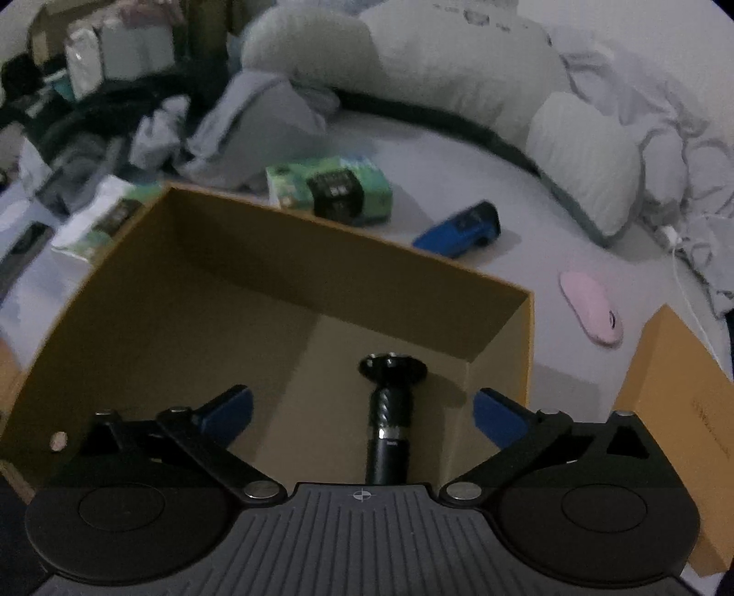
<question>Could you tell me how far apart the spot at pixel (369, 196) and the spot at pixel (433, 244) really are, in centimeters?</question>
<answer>8.8</answer>
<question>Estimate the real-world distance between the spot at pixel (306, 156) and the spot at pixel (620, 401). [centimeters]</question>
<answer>49.4</answer>
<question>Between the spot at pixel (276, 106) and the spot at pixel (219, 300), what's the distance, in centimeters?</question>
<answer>27.0</answer>
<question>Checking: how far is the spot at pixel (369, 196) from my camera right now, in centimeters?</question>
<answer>36.4</answer>
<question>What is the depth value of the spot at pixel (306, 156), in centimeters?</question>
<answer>44.0</answer>
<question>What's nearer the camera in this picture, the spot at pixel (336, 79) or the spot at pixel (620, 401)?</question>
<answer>spot at pixel (620, 401)</answer>
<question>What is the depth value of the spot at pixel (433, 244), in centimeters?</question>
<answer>35.7</answer>
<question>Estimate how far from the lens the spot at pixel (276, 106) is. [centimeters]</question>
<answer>38.6</answer>
